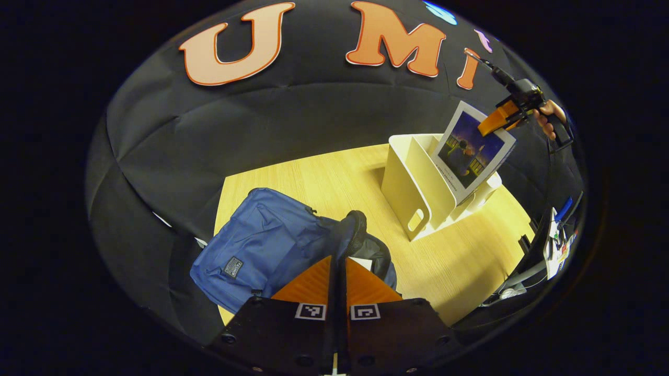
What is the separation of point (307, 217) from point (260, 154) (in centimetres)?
36.7

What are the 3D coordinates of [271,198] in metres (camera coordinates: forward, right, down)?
(0.363, -0.141, 0.018)

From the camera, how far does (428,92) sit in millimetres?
457

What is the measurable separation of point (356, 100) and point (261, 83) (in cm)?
31.0

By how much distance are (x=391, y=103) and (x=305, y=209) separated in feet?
1.732

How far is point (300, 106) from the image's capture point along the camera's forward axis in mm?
449

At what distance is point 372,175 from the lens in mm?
587

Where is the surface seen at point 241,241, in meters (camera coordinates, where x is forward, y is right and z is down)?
(0.281, -0.182, 0.112)

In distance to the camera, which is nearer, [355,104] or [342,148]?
[355,104]

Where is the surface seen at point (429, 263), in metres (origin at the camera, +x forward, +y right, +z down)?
(0.361, 0.263, 0.223)

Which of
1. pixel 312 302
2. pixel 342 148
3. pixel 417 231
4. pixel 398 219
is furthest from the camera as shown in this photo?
pixel 342 148

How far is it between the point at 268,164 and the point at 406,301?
657 mm

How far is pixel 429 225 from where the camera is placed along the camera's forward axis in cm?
43.6

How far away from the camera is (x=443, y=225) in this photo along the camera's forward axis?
16.96 inches

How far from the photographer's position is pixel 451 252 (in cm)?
37.2

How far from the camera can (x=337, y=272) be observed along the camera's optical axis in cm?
11.5

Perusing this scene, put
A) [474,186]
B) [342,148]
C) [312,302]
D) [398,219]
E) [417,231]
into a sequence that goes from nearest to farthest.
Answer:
[312,302] < [474,186] < [417,231] < [398,219] < [342,148]

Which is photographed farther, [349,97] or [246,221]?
[349,97]

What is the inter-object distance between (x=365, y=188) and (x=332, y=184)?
0.112m

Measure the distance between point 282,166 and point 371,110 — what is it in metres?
0.418

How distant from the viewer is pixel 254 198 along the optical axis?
13.86 inches

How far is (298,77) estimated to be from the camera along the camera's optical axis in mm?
357

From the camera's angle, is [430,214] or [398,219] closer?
[430,214]
